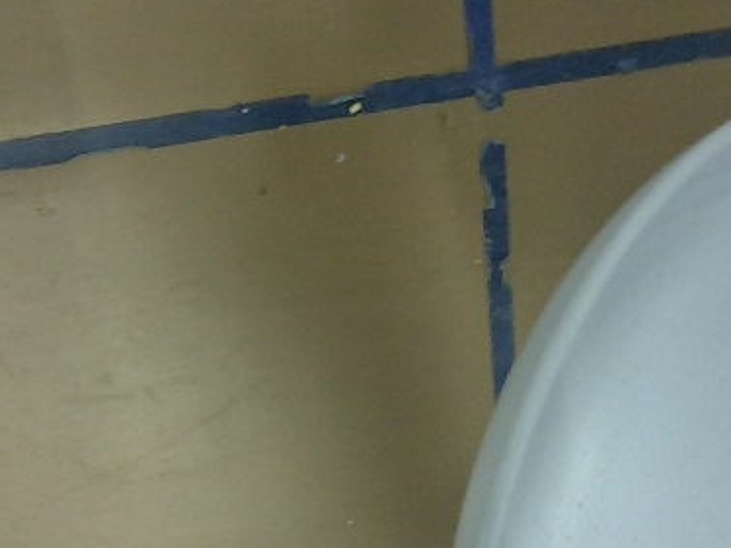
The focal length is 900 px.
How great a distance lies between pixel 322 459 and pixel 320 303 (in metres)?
0.067

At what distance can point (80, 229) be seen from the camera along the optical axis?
319mm

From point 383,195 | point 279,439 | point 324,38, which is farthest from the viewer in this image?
point 279,439

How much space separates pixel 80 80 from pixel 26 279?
0.072 m

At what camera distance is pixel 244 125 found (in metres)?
0.318

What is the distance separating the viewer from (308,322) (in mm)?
344

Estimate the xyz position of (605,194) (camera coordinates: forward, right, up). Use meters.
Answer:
(0.348, 0.092, 0.030)

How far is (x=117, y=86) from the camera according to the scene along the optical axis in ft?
1.007

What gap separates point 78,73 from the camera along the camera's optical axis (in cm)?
30.4

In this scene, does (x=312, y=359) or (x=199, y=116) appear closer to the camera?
(x=199, y=116)

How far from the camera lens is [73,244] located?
320mm

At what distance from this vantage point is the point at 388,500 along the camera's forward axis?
0.374 metres

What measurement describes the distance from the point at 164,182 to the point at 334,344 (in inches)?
3.45

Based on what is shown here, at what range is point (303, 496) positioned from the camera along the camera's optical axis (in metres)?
0.366

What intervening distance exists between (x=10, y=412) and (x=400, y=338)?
0.149 m

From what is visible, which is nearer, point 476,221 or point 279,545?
point 476,221

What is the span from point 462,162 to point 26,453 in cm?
19.7

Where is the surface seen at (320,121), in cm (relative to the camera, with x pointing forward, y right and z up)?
(32.2, -1.6, 5.3)

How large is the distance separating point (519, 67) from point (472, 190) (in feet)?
0.152

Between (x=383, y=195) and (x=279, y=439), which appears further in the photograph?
(x=279, y=439)

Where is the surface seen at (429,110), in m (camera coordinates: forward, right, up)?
(0.328, 0.023, 0.058)

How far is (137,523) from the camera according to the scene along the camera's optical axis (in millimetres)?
357

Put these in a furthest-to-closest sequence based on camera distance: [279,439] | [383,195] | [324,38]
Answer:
[279,439], [383,195], [324,38]
